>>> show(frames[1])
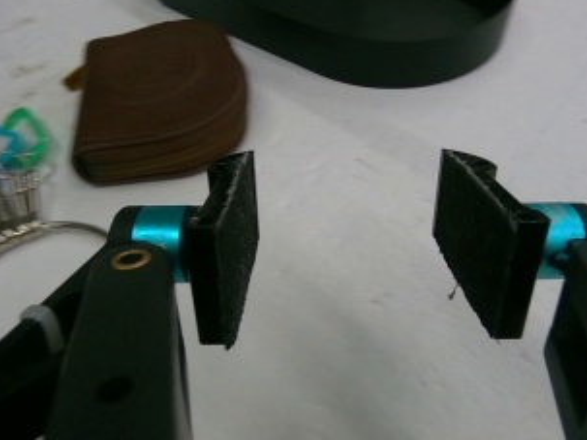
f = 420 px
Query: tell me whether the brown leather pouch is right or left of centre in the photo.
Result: left
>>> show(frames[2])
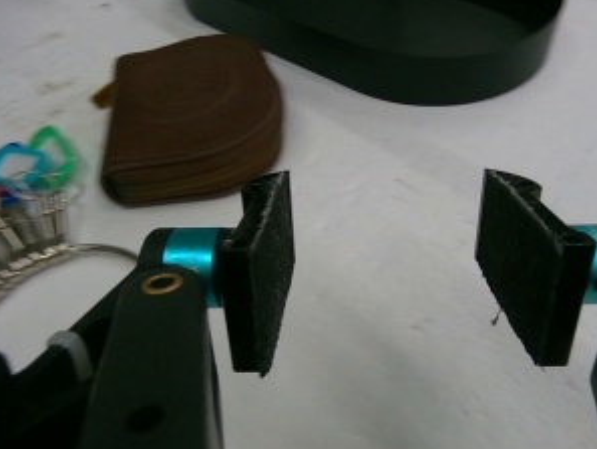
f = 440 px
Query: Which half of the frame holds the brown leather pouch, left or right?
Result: left
